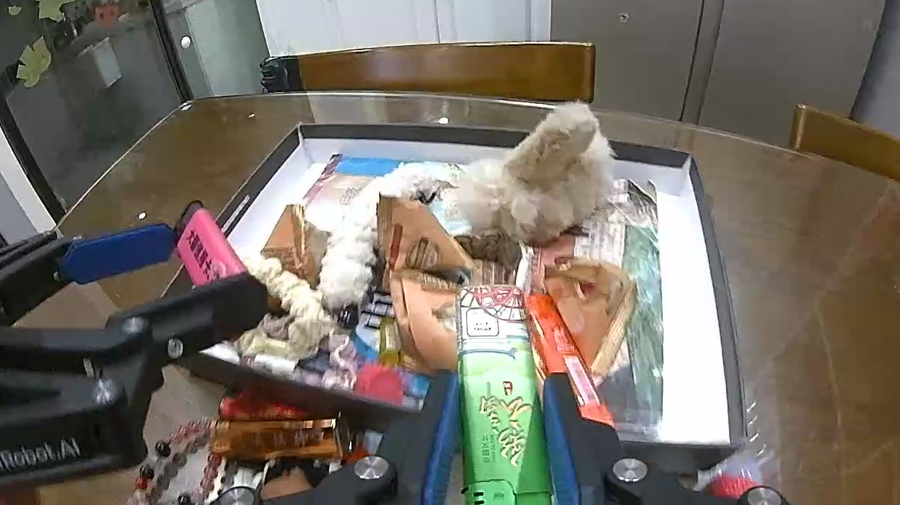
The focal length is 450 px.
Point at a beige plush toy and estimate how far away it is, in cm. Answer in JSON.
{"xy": [549, 184], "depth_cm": 25.2}
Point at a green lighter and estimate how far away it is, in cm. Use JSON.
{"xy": [502, 416], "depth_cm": 11.7}
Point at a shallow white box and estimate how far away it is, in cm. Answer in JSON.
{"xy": [713, 300], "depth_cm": 22.4}
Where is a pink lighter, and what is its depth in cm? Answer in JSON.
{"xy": [204, 253], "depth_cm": 14.7}
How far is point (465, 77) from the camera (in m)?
0.52
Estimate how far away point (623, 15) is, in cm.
98.8
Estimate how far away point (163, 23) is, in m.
1.20
